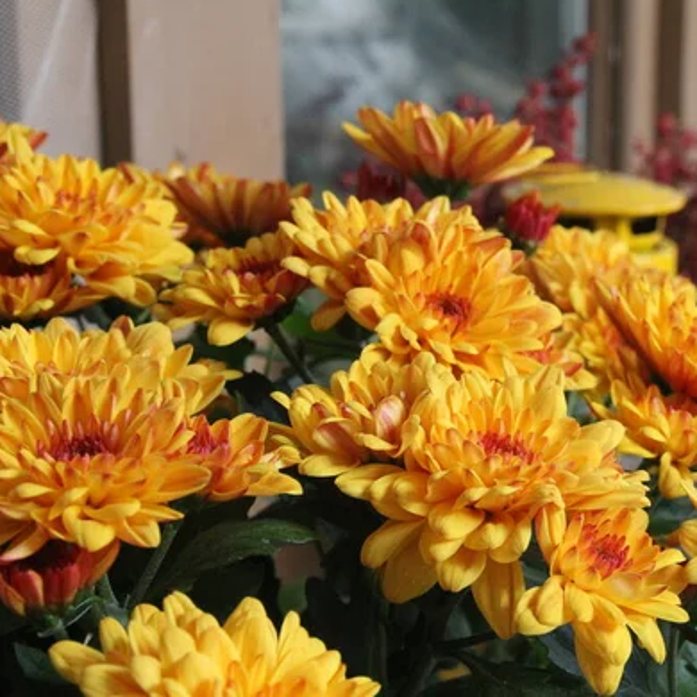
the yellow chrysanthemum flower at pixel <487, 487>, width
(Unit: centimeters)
About 7.0 cm, judging by the image.
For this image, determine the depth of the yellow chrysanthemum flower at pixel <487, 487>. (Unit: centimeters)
It's about 45.3 cm away.
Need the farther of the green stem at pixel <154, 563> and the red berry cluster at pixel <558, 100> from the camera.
It's the red berry cluster.
